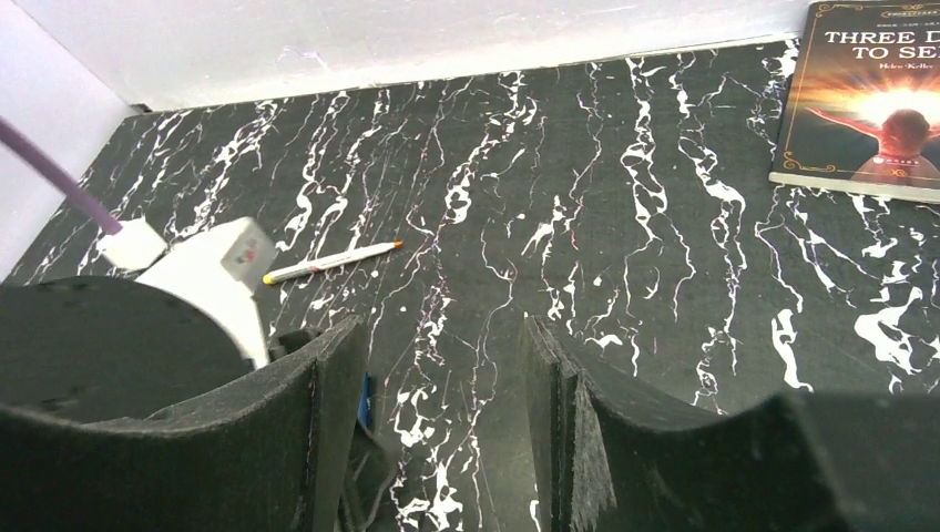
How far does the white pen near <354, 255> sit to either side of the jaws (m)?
That's 0.092 meters to the left.
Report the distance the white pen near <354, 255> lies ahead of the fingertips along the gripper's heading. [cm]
I'd say 20.4 centimeters.
